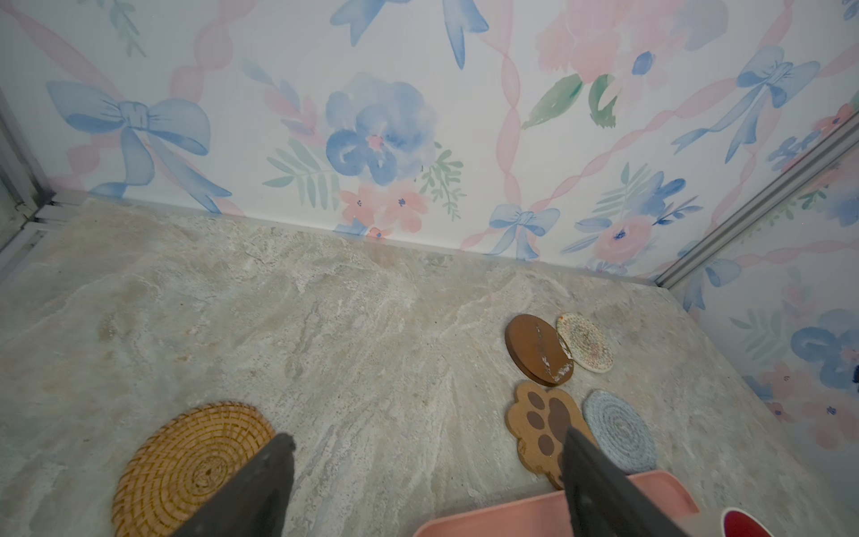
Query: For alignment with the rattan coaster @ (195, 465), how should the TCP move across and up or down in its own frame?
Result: left: 7.2 in, down: 5.8 in
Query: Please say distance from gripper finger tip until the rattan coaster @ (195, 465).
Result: 9.8 in
